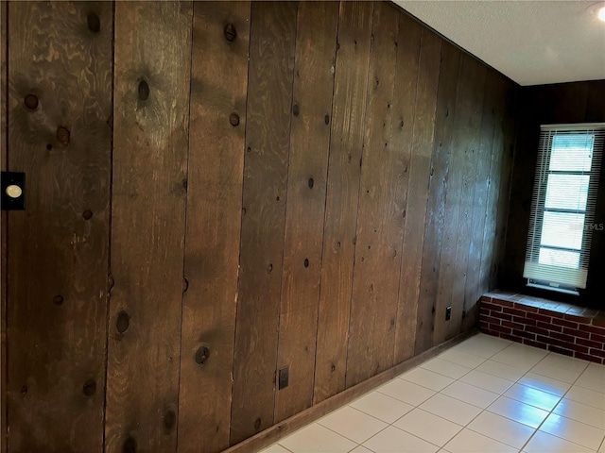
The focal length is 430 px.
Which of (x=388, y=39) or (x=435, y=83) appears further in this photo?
(x=435, y=83)

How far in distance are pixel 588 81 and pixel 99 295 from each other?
4429 mm

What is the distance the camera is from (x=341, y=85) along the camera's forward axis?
231 centimetres

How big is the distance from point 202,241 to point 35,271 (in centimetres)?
61

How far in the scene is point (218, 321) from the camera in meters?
1.86

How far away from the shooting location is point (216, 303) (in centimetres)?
184

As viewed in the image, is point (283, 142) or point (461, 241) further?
point (461, 241)

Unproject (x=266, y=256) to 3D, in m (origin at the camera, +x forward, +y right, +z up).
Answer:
(2.04, -0.17, -0.14)

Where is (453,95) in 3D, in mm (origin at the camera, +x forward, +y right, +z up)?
(3275, 1147, 996)

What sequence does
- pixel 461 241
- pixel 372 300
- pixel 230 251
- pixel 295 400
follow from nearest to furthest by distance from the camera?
pixel 230 251
pixel 295 400
pixel 372 300
pixel 461 241

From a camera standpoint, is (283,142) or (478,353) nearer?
(283,142)

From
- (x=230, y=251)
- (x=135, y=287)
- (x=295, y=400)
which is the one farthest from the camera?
(x=295, y=400)

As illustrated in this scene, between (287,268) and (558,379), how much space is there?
2455 millimetres

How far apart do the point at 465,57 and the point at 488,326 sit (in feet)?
8.18

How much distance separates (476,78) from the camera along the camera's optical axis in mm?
3559

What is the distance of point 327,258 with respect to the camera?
2381 millimetres

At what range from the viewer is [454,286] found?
3672 mm

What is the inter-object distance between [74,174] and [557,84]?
4.36m

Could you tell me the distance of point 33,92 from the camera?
1252 millimetres

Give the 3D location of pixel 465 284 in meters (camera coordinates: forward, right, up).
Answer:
(3.86, 1.46, -0.52)

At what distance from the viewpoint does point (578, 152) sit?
404 cm

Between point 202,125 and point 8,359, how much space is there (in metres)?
1.01

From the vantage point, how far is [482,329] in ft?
13.8
